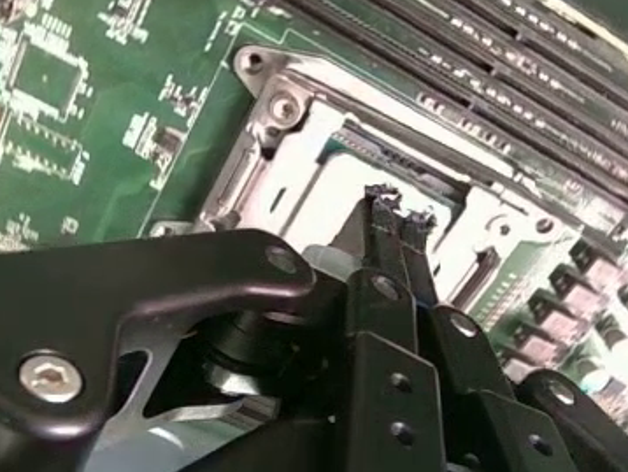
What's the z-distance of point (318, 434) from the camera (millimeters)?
About 90 mm.
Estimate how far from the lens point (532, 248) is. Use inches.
About 8.0 in.
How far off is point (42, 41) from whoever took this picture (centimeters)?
About 17.9 cm.
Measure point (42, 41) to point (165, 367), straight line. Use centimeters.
About 10.7 cm.
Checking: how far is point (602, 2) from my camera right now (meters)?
About 0.174 m.
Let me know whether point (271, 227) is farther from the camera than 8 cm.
Yes.
